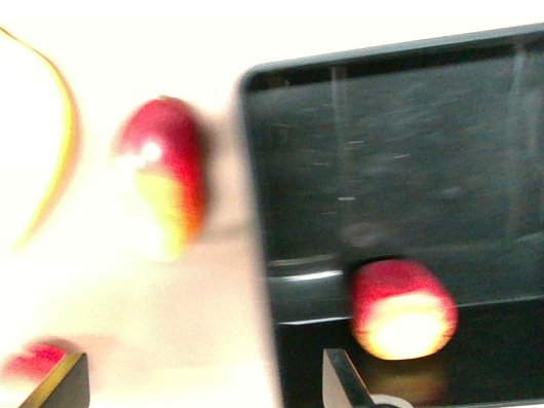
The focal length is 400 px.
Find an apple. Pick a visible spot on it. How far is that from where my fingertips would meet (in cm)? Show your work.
Where the fingertips would meet: pixel (208, 359), depth ≈ 16.4 cm
Apple: pixel (401, 310), depth ≈ 28.7 cm
Ahead = object depth − fingertip depth = 28.7 − 16.4 = 12.3 cm
Right of the fingertips ≈ 13.3 cm
Down from the fingertips ≈ 1.2 cm
Straight-line distance = √(ahead² + right² + down²) = √(12.3² + 13.3² + 1.2²) = 18.2 cm
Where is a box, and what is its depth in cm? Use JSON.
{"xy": [395, 143], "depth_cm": 30.3}
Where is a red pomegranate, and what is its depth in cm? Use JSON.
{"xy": [36, 362], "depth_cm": 34.7}
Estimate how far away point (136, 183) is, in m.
0.261
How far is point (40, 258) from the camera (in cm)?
34.3
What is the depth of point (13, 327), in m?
0.372
